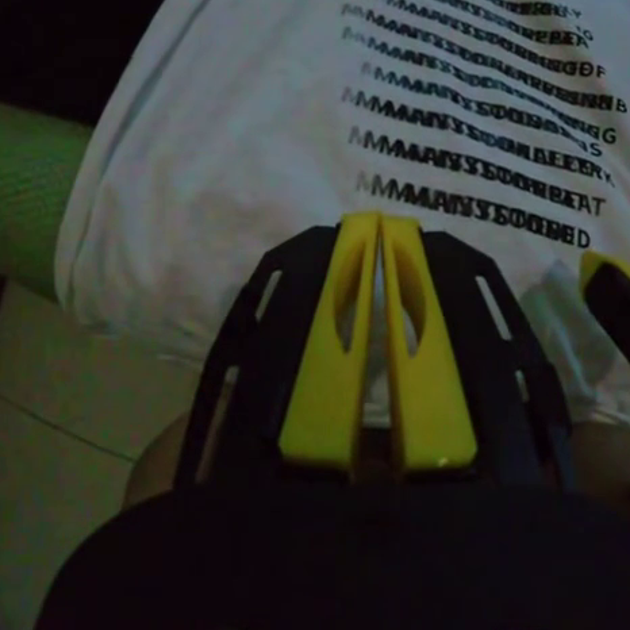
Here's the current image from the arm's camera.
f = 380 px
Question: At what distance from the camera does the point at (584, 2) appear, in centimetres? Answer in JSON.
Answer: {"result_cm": 32.4}

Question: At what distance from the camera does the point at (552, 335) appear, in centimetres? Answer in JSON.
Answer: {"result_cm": 29.2}

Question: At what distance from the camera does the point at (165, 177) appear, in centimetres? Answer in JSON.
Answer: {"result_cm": 28.0}

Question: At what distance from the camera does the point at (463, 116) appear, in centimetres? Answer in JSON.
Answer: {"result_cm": 29.4}

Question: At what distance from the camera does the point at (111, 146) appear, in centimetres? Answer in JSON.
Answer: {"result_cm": 27.3}

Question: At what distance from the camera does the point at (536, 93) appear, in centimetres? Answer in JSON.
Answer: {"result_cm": 31.3}

